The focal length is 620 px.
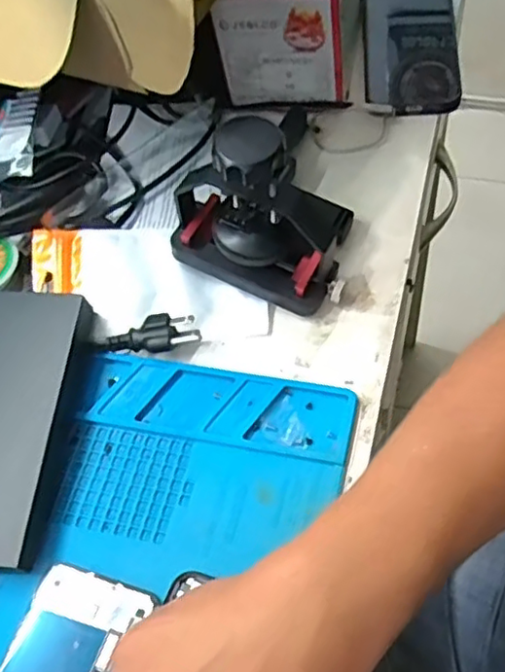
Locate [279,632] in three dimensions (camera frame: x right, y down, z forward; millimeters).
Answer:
(10, 114, 227)

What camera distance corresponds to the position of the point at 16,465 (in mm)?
379

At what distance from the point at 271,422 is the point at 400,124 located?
0.276 metres

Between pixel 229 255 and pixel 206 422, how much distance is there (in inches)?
4.22

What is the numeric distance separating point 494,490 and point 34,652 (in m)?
0.259

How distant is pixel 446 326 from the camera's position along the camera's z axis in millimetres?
1278

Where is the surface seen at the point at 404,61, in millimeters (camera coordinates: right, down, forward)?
(406, -716, 1720)

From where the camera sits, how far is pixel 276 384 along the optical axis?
1.302 ft

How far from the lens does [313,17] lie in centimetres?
46.9

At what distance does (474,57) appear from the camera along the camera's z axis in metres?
1.520

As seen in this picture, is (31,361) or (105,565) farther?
(31,361)

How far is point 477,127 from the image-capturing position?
151.5 centimetres

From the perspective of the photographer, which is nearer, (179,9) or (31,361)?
(179,9)

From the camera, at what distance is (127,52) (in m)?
0.394

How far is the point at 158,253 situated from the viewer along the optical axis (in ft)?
1.498

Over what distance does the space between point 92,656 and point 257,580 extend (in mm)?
133

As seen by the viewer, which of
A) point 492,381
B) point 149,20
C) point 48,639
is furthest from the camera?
point 149,20

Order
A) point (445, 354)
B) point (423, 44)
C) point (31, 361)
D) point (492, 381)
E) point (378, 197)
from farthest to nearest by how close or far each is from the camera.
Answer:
point (423, 44)
point (445, 354)
point (378, 197)
point (31, 361)
point (492, 381)

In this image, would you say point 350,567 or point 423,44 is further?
point 423,44

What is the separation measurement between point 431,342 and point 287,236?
0.931m

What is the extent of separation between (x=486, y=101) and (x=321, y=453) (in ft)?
4.738

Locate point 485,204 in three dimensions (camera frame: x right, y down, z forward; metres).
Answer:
(0.526, -0.292, 1.408)

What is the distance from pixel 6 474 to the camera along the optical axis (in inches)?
14.78
